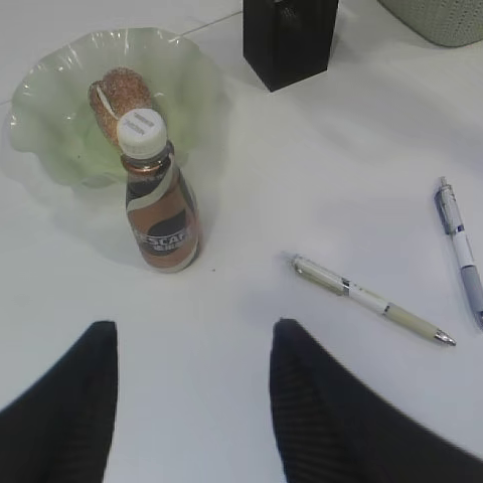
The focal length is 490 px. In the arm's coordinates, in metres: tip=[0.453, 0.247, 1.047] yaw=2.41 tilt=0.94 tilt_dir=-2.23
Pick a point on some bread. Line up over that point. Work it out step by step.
Bread: at (121, 93)
Going straight down, the gripper lands at: (223, 479)
Error right in the picture: about -0.086 m
Error up in the picture: about 0.328 m
Picture right, in the arm's axes = (cos(yaw), sin(yaw)) = (cos(2.41), sin(2.41)) = (-0.744, 0.668)
Picture up, in the arm's axes = (-sin(yaw), cos(yaw)) = (-0.668, -0.744)
Move = error right * picture right + error up * picture up = -0.086 * (-0.744, 0.668) + 0.328 * (-0.668, -0.744) = (-0.155, -0.301) m
Target = tip + move = (0.453, 0.247) + (-0.155, -0.301) = (0.298, -0.054) m
Distance to move = sqrt((-0.155)^2 + (-0.301)^2) = 0.339 m
Already lined up (within 0.02 m)? 0.339 >= 0.02, so no
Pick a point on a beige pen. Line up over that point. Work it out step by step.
Beige pen: at (307, 269)
Going straight down, the gripper lands at: (223, 479)
Error right in the picture: about 0.077 m
Error up in the picture: about 0.157 m
Picture right, in the arm's axes = (cos(yaw), sin(yaw)) = (cos(2.41), sin(2.41)) = (-0.744, 0.668)
Picture up, in the arm's axes = (-sin(yaw), cos(yaw)) = (-0.668, -0.744)
Move = error right * picture right + error up * picture up = 0.077 * (-0.744, 0.668) + 0.157 * (-0.668, -0.744) = (-0.162, -0.065) m
Target = tip + move = (0.453, 0.247) + (-0.162, -0.065) = (0.291, 0.182) m
Distance to move = sqrt((-0.162)^2 + (-0.065)^2) = 0.175 m
Already lined up (within 0.02 m)? 0.175 >= 0.02, so no
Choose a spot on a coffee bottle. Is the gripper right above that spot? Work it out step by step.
Coffee bottle: at (159, 201)
Going straight down, the gripper lands at: (223, 479)
Error right in the picture: about -0.037 m
Error up in the picture: about 0.167 m
Picture right, in the arm's axes = (cos(yaw), sin(yaw)) = (cos(2.41), sin(2.41)) = (-0.744, 0.668)
Picture up, in the arm's axes = (-sin(yaw), cos(yaw)) = (-0.668, -0.744)
Move = error right * picture right + error up * picture up = -0.037 * (-0.744, 0.668) + 0.167 * (-0.668, -0.744) = (-0.084, -0.149) m
Target = tip + move = (0.453, 0.247) + (-0.084, -0.149) = (0.369, 0.098) m
Distance to move = sqrt((-0.084)^2 + (-0.149)^2) = 0.171 m
Lined up (within 0.02 m)? 0.171 >= 0.02, so no
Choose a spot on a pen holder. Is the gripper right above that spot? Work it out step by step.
Pen holder: at (287, 32)
Going straight down, the gripper lands at: (223, 479)
Error right in the picture: about 0.077 m
Error up in the picture: about 0.385 m
Picture right, in the arm's axes = (cos(yaw), sin(yaw)) = (cos(2.41), sin(2.41)) = (-0.744, 0.668)
Picture up, in the arm's axes = (-sin(yaw), cos(yaw)) = (-0.668, -0.744)
Move = error right * picture right + error up * picture up = 0.077 * (-0.744, 0.668) + 0.385 * (-0.668, -0.744) = (-0.314, -0.235) m
Target = tip + move = (0.453, 0.247) + (-0.314, -0.235) = (0.139, 0.012) m
Distance to move = sqrt((-0.314)^2 + (-0.235)^2) = 0.392 m
Lined up (within 0.02 m)? 0.392 >= 0.02, so no
